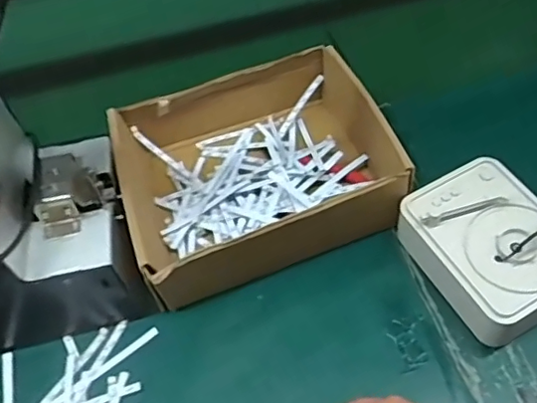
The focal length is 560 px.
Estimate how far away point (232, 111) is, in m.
0.448
